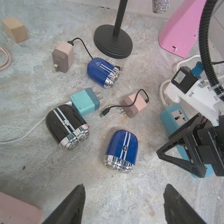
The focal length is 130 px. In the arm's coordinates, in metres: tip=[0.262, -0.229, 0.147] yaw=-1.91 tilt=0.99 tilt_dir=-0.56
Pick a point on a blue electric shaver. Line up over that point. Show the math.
Blue electric shaver: at (122, 148)
Where the gripper would land: (99, 189)
Error right in the image ≈ 0.030 m
Error up in the image ≈ 0.058 m
Image right, in the arm's axes = (cos(yaw), sin(yaw)) = (cos(-1.91), sin(-1.91)) = (-0.333, -0.943)
Image up, in the arm's axes = (-sin(yaw), cos(yaw)) = (0.943, -0.333)
Move = error right · image right + error up · image up = 0.030 · (-0.333, -0.943) + 0.058 · (0.943, -0.333) = (0.045, -0.048) m
New position = tip + move = (0.262, -0.229) + (0.045, -0.048) = (0.307, -0.277) m
Length of the move = √(0.045² + (-0.048)²) = 0.066 m
Lined up to begin with (within 0.02 m)? 0.066 ≥ 0.02, so no
